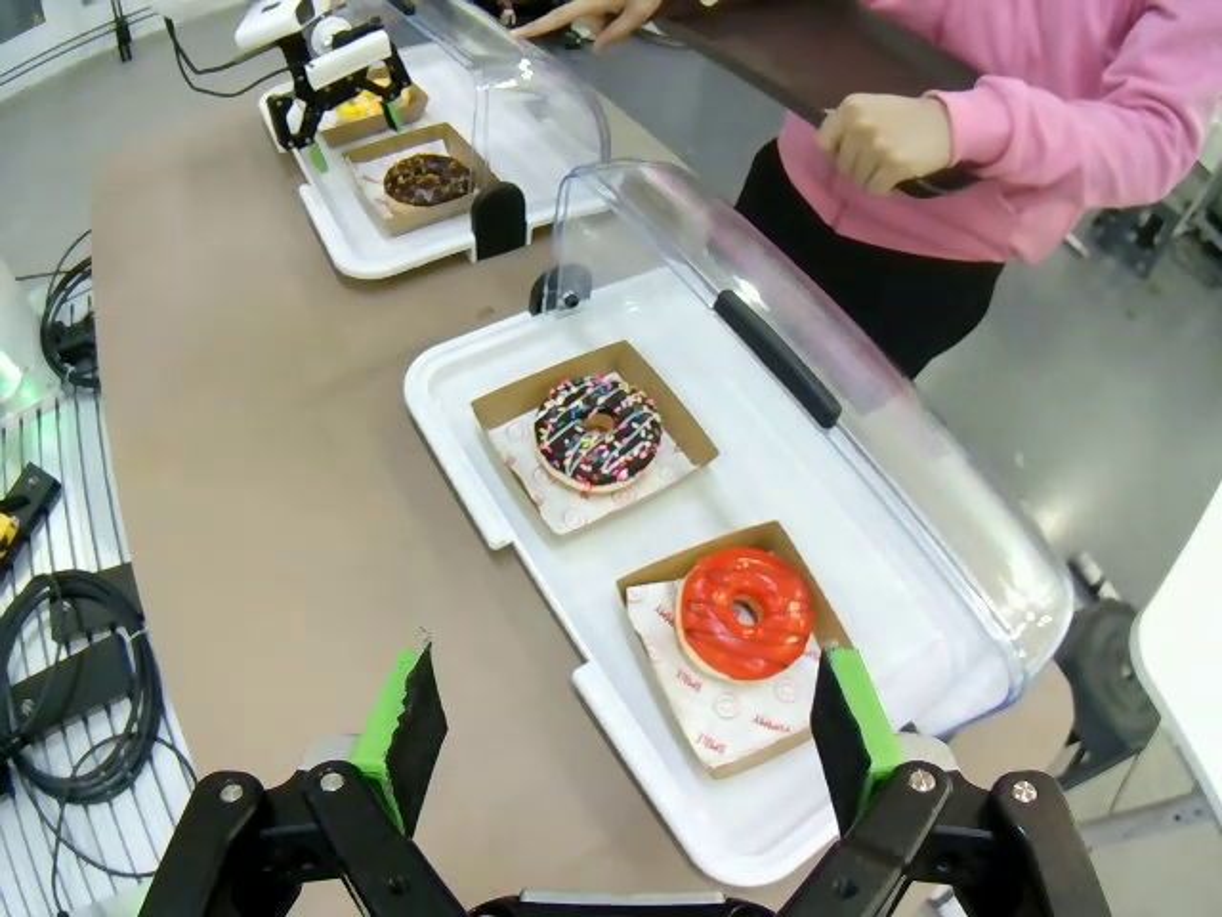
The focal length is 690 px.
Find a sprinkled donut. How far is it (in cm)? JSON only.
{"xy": [596, 421], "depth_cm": 50.1}
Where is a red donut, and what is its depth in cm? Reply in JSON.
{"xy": [739, 583], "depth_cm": 44.8}
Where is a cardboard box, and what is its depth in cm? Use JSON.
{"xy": [396, 220], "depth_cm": 61.8}
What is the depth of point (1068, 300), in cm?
230.9
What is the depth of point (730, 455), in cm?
54.1
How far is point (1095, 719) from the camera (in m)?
1.015
